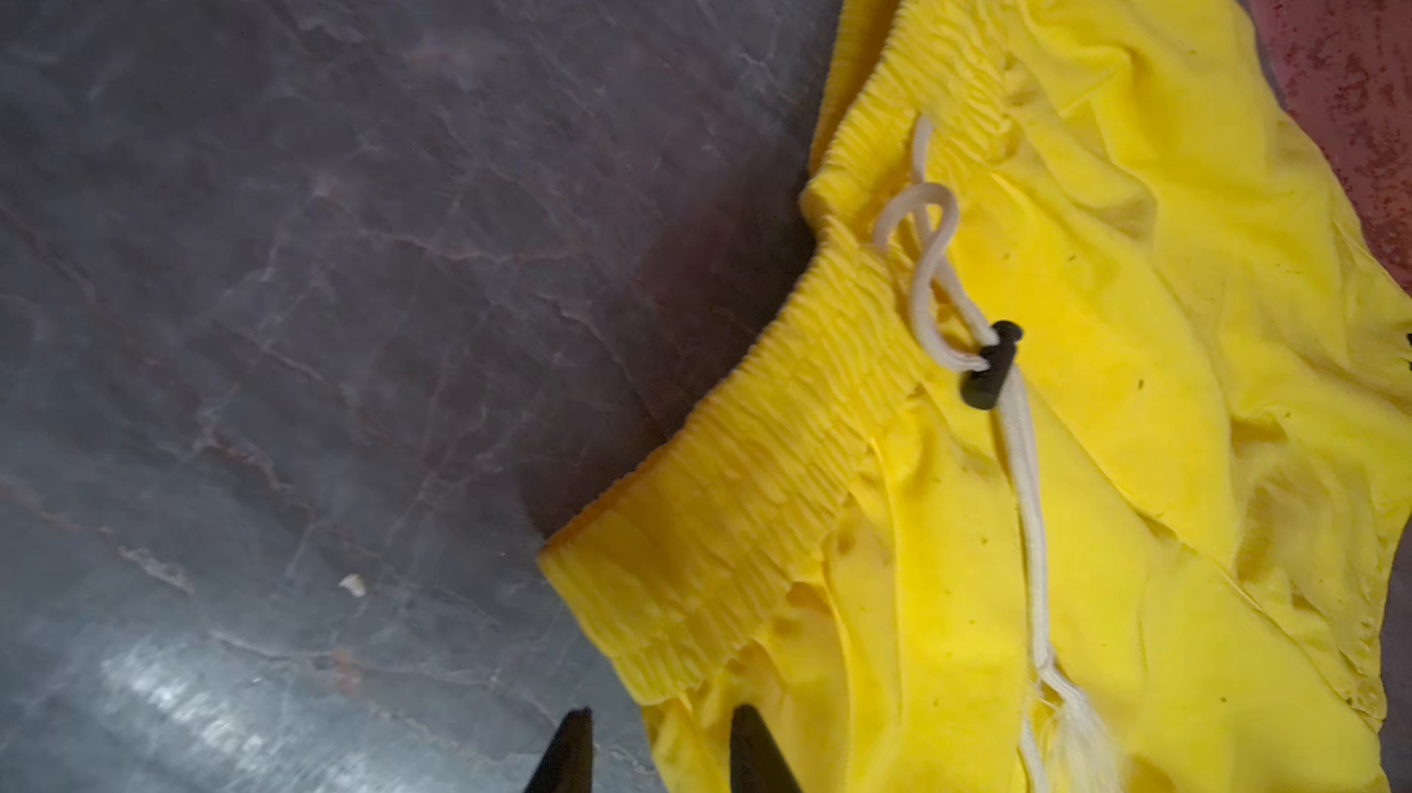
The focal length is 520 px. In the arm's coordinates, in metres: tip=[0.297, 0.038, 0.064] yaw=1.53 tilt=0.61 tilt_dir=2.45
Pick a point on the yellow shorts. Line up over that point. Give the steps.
Yellow shorts: pixel (794, 570)
Going straight down, the gripper lands at: (608, 675)
Offset right in the image ≈ 0.043 m
Offset up in the image ≈ 0.021 m
Image right, in the arm's axes = (cos(yaw), sin(yaw)) = (cos(1.53), sin(1.53)) = (0.041, 0.999)
Image up, in the arm's axes = (-sin(yaw), cos(yaw)) = (-0.999, 0.041)
Move = offset right * image right + offset up * image up = 0.043 * (0.041, 0.999) + 0.021 * (-0.999, 0.041) = (-0.019, 0.044) m
Goal = tip + move = (0.297, 0.038) + (-0.019, 0.044) = (0.278, 0.082) m
Distance to move = sqrt((-0.019)^2 + 0.044^2) = 0.048 m
Lined up to begin with (within 0.02 m)? 0.048 >= 0.02, so no
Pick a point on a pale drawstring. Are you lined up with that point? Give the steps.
Pale drawstring: pixel (1078, 741)
Going straight down, the gripper lands at: (608, 675)
Offset right in the image ≈ 0.178 m
Offset up in the image ≈ -0.052 m
Image right, in the arm's axes = (cos(yaw), sin(yaw)) = (cos(1.53), sin(1.53)) = (0.041, 0.999)
Image up, in the arm's axes = (-sin(yaw), cos(yaw)) = (-0.999, 0.041)
Move = offset right * image right + offset up * image up = 0.178 * (0.041, 0.999) + (-0.052) * (-0.999, 0.041) = (0.059, 0.176) m
Goal = tip + move = (0.297, 0.038) + (0.059, 0.176) = (0.356, 0.214) m
Distance to move = sqrt(0.059^2 + 0.176^2) = 0.186 m
Lined up (within 0.02 m)? 0.186 >= 0.02, so no
